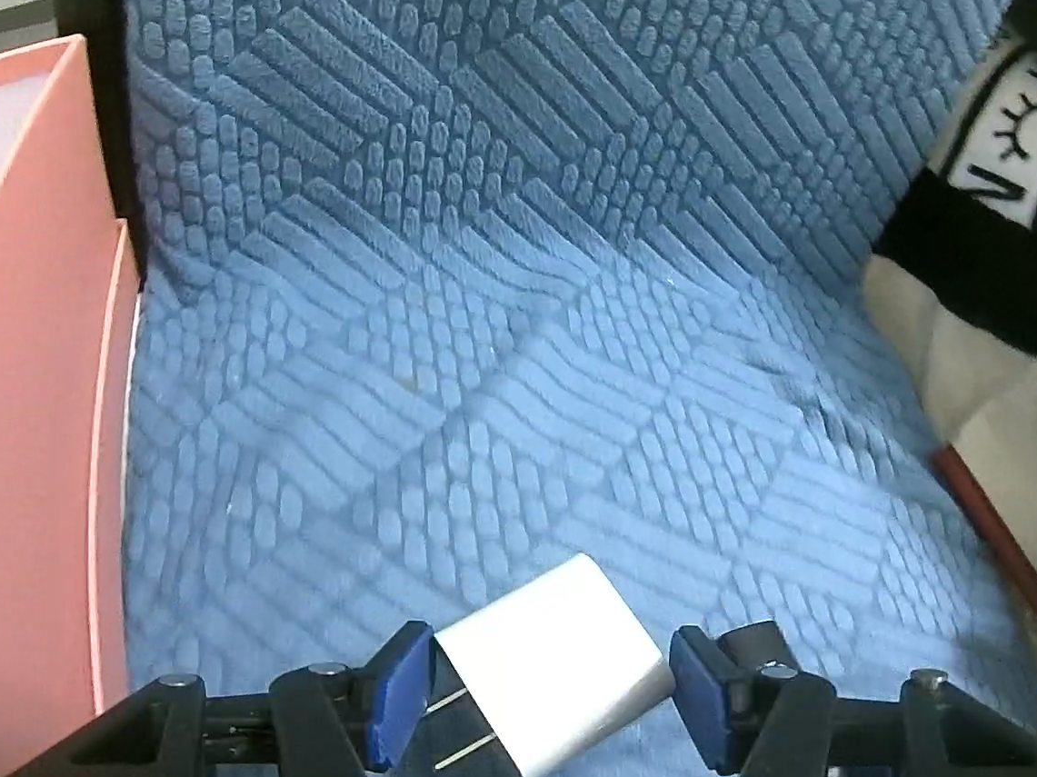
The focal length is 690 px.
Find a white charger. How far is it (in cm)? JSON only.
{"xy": [553, 662], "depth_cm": 13.6}
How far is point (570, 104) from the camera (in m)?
0.25
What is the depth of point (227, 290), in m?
0.26
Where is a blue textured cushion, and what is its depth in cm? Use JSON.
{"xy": [518, 211], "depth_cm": 29.0}
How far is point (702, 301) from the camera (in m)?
0.32
